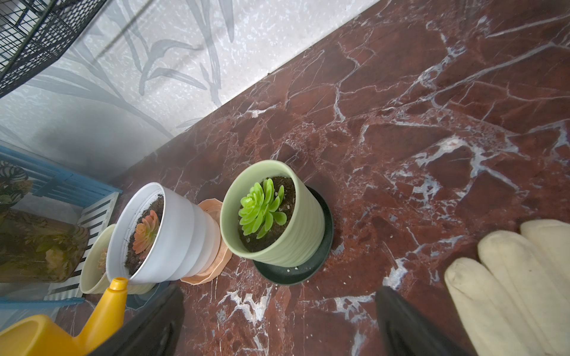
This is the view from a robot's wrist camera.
Input: Would lining up on the succulent at pixel (258, 213) mean heading right?
a. No
b. Yes
Output: a. No
Input: Is the gap between the fingertips and the pale sage ribbed pot at pixel (297, 242) smaller than 73 mm?
a. No
b. Yes
Output: a. No
Input: Could you work out how far sideways the hand has to go to line up with the dark round saucer at pixel (286, 276)?
Output: Right 9 mm.
Input: What forward distance along the gripper's pointing direction separates the fingertips from the dark round saucer at pixel (286, 276)?
a. 427 mm
b. 180 mm
c. 277 mm
d. 117 mm
Output: d. 117 mm
Input: How far forward of the tool tip is the succulent at pixel (258, 213), along the tool axis?
a. 119 mm
b. 236 mm
Output: a. 119 mm
